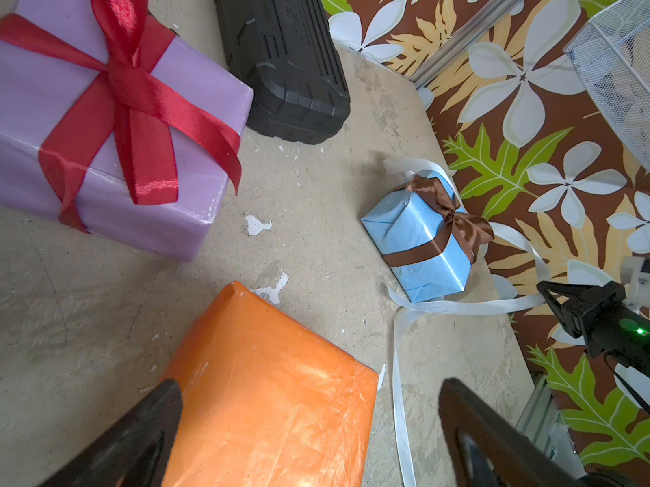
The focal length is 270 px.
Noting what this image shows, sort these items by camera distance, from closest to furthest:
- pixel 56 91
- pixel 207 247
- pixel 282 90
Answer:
1. pixel 56 91
2. pixel 207 247
3. pixel 282 90

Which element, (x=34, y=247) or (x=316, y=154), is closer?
(x=34, y=247)

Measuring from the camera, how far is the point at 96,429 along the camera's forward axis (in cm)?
16.5

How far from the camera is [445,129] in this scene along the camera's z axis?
73.2cm

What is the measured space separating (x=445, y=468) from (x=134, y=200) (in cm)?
43.1

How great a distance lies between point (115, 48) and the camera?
6.03 inches

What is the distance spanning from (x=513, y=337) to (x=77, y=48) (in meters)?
0.76

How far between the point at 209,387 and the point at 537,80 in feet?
2.55

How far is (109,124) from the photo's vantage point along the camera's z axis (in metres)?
0.15

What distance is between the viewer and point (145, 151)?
0.447 ft

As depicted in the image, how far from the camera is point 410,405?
1.122ft

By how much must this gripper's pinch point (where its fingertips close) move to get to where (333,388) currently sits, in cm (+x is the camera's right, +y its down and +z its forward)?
(0.9, 4.3, 9.1)

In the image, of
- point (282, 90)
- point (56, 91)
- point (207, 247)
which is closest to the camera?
point (56, 91)

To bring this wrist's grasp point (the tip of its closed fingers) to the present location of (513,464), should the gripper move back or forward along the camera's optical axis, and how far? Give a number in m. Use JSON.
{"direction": "back", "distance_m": 0.031}

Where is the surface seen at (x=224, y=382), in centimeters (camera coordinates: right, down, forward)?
(-5.5, 7.0, 14.6)

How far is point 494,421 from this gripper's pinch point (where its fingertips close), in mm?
53

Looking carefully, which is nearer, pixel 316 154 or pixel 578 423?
pixel 316 154

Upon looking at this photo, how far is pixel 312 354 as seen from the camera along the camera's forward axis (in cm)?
18.5

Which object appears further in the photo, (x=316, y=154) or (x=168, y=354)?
(x=316, y=154)

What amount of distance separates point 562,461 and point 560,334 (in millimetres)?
221

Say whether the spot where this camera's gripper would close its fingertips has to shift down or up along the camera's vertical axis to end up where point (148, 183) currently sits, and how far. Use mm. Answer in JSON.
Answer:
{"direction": "up", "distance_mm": 78}

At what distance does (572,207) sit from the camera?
0.57 meters

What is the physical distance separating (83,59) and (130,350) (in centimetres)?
17.1

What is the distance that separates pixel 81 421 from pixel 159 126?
17.3 cm

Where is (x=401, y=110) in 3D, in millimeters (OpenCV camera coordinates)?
(165, -274, 602)

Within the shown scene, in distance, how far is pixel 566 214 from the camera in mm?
573

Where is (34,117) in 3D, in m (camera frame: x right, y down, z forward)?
(-0.143, -0.058, 0.128)
